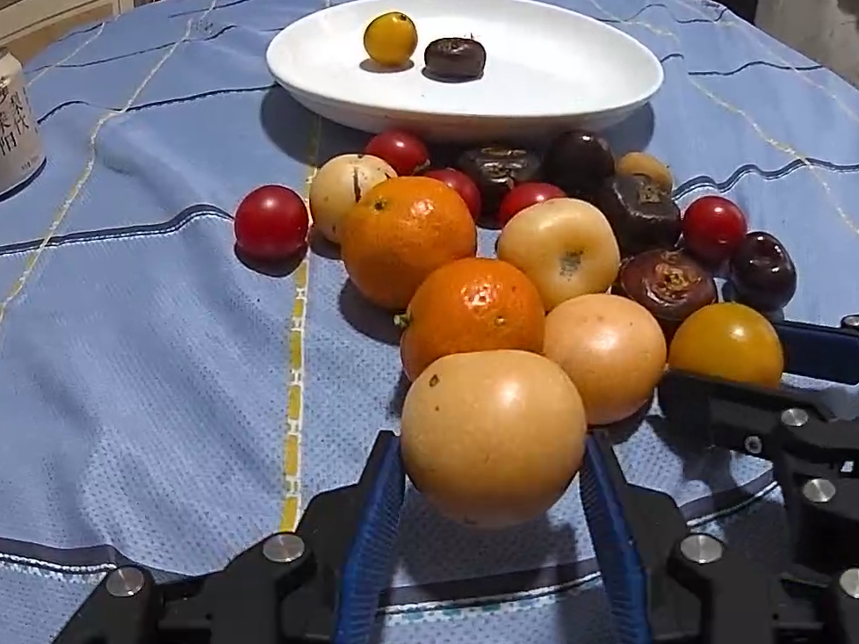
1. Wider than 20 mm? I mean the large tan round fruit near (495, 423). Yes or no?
yes
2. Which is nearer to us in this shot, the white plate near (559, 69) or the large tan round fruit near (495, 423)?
the large tan round fruit
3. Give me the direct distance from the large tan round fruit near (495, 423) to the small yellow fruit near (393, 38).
around 30.5 cm
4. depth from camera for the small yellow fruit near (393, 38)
around 32.0 cm
